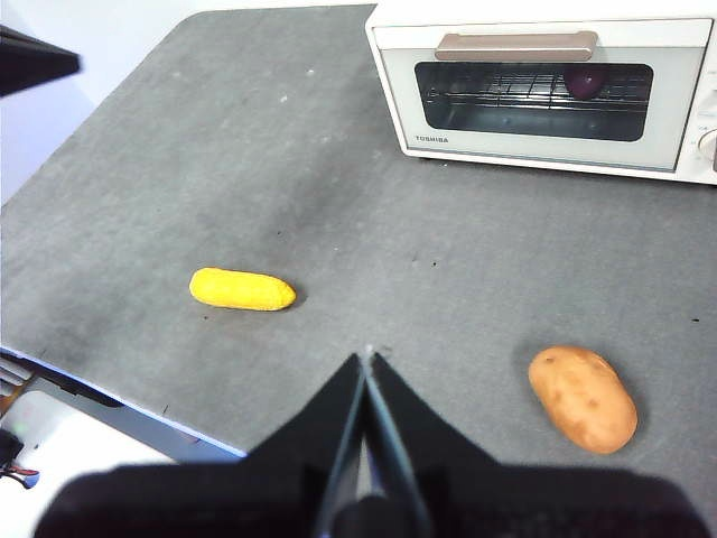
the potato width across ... 61 mm.
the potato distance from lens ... 382 mm.
